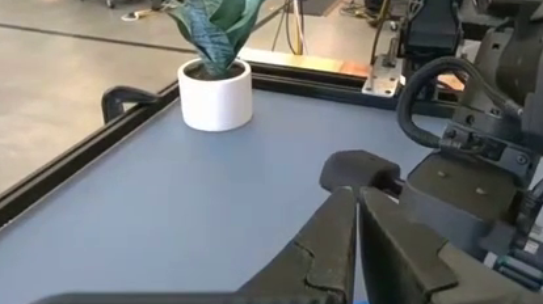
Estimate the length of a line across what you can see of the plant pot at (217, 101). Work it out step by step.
Actual size ≈ 9.9 cm
Edges: (180, 95), (252, 95)
Size in pixels = 252 − 180 = 72 px
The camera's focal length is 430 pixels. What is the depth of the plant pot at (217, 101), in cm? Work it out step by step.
Depth = focal length × actual size ÷ size in pixels = 430 × 9.9 ÷ 72 = 59.1 cm
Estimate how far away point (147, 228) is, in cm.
42.4
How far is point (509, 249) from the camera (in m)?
0.206
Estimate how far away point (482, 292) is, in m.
0.057
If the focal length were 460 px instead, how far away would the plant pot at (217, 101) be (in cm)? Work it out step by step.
Depth = focal length × actual size ÷ size in pixels = 460 × 9.9 ÷ 72 = 63.2 cm
